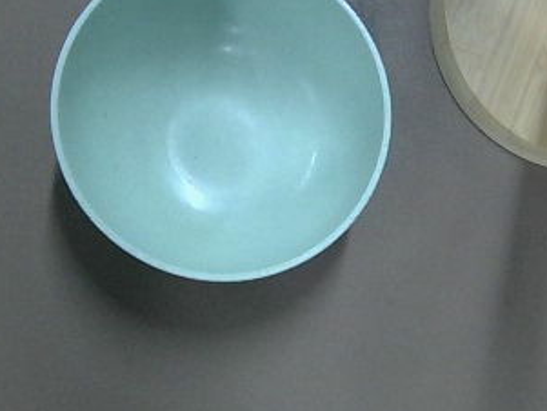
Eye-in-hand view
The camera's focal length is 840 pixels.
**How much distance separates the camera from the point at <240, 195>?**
~38.1 centimeters

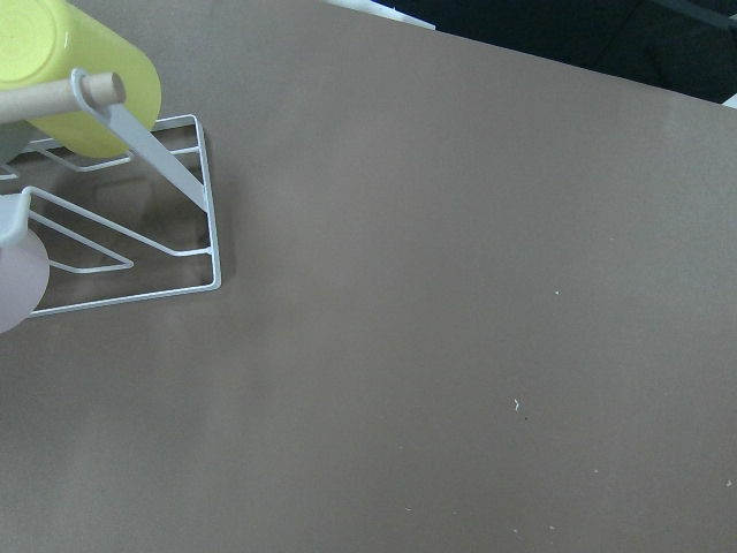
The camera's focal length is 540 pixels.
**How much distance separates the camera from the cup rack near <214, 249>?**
~38.8 centimeters

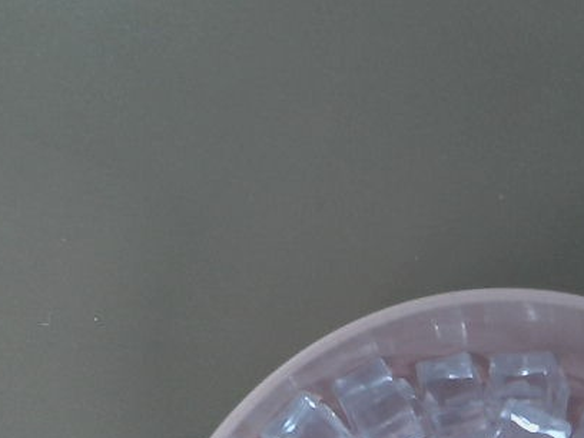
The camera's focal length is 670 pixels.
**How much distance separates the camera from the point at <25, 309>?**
~27.7 centimeters

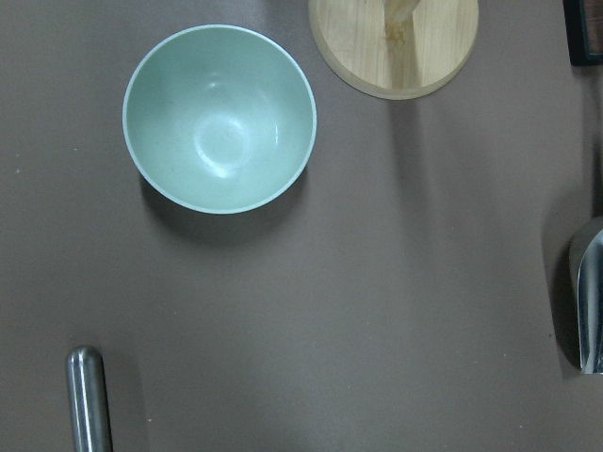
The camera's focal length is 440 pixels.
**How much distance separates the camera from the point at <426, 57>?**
~37.0 centimeters

